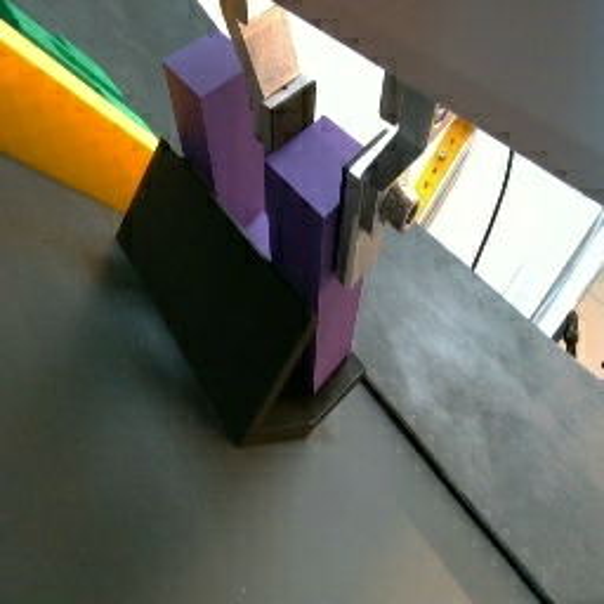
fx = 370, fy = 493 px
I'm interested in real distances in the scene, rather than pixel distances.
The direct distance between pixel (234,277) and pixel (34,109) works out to 12cm.
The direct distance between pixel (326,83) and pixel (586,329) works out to 185cm.
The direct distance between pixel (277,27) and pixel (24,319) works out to 11cm.
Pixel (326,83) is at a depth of 67cm.
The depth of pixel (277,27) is 12cm.
